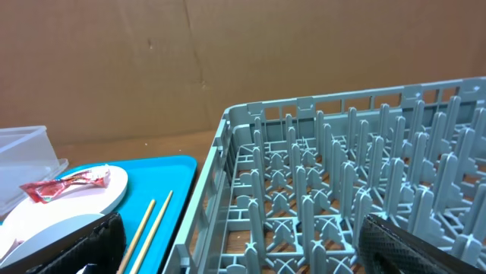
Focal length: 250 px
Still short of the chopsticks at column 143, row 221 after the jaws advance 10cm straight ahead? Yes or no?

yes

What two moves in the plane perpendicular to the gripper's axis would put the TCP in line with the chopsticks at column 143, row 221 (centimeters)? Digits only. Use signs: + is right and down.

-14.4, 19.4

